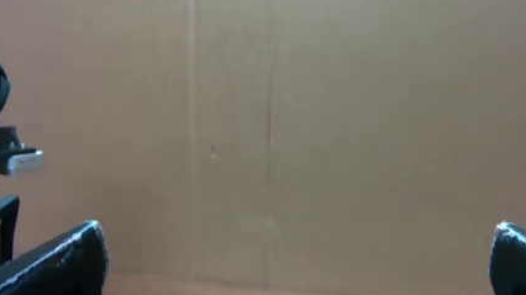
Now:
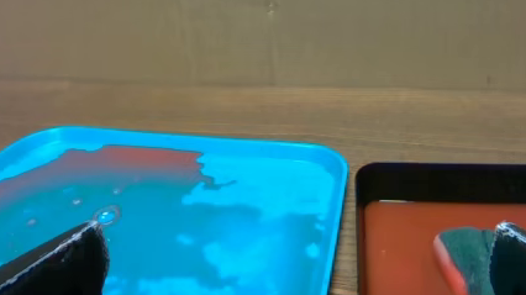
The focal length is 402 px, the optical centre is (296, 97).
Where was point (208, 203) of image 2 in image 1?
out of view
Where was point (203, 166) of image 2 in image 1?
out of view
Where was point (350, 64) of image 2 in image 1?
[339, 275]
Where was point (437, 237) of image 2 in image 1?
out of view
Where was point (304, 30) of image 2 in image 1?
[299, 240]
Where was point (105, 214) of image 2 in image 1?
out of view
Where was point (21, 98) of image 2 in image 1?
hidden
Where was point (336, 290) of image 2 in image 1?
out of view
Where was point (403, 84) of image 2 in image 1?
out of view
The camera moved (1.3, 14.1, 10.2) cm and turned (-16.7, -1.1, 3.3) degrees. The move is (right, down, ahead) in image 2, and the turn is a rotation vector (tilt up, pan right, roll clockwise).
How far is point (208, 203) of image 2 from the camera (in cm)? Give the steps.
In image 1: out of view, so can't triangulate
Depth ≈ 39.3 cm
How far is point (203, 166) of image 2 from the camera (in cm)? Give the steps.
In image 1: out of view, so can't triangulate
Depth ≈ 45.2 cm
